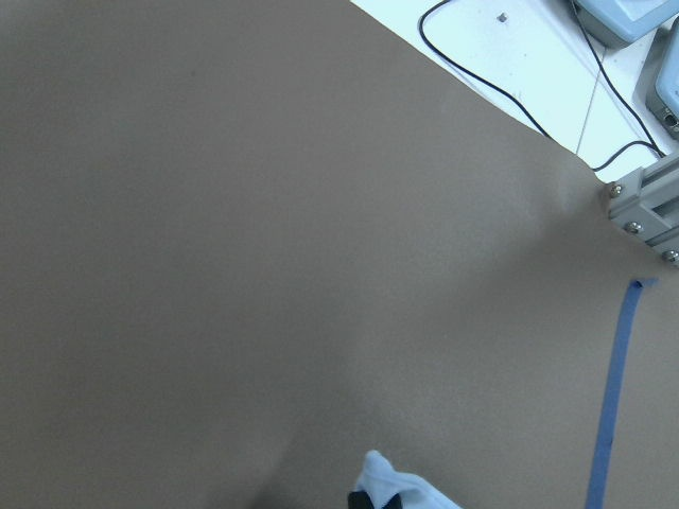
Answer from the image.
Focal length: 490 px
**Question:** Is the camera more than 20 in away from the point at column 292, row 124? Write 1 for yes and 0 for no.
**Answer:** 0

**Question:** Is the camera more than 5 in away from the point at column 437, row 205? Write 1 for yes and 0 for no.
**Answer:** 1

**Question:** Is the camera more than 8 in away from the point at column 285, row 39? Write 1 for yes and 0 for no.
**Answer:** 1

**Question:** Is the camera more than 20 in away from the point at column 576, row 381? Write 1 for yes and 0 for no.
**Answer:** 0

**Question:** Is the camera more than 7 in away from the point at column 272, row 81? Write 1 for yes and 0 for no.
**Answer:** 1

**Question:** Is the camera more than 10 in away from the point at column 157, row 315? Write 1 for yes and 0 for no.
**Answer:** 0

